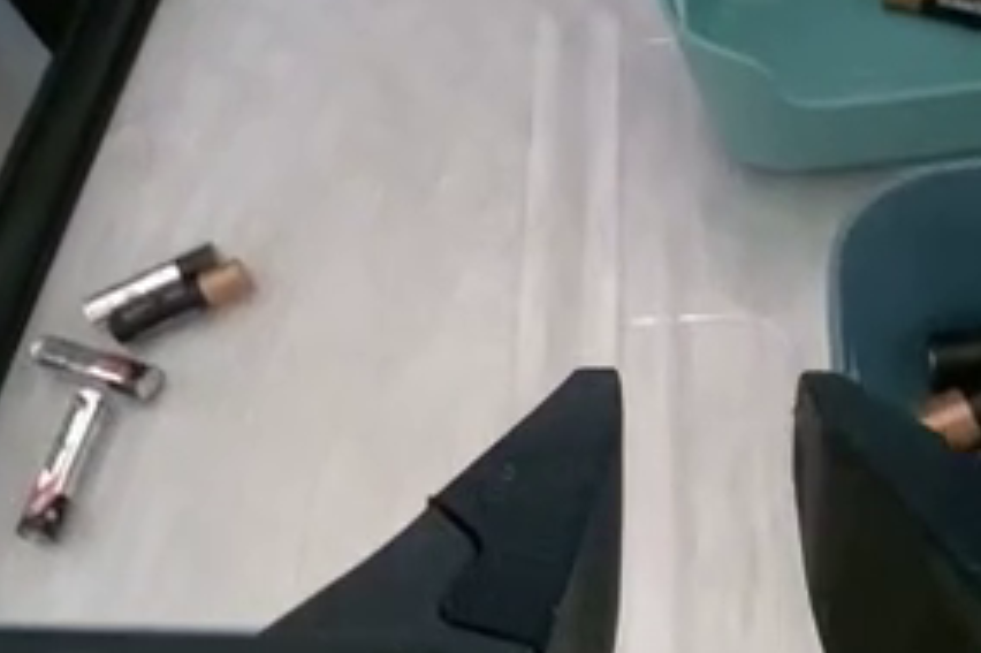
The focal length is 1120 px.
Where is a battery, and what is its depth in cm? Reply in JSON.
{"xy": [81, 437], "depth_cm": 32.0}
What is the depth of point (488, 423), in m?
0.30
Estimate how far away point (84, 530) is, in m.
0.31
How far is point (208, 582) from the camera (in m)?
0.29
